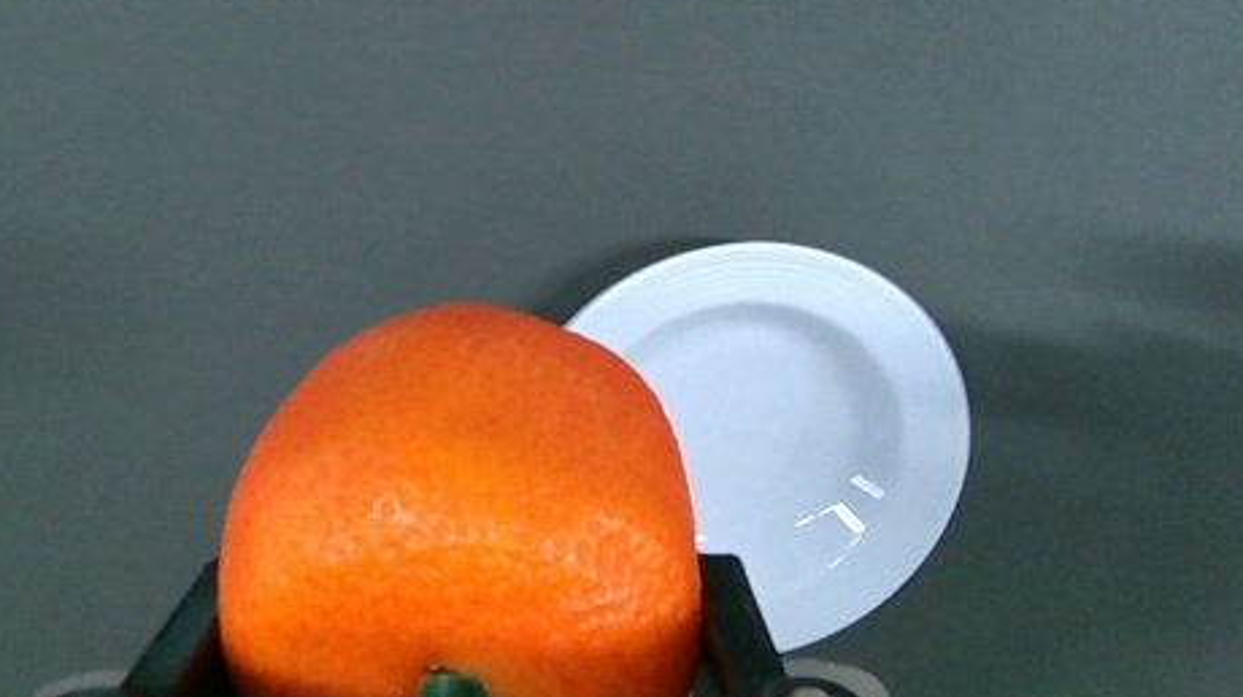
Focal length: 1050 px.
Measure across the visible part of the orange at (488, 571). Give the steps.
Physical span ≈ 6.0 cm
Endpoints: (220, 571), (698, 571)
Apparent span = 698 - 220 = 478 px
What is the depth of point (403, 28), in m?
0.460
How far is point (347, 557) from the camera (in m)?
0.121
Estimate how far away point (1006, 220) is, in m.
0.504
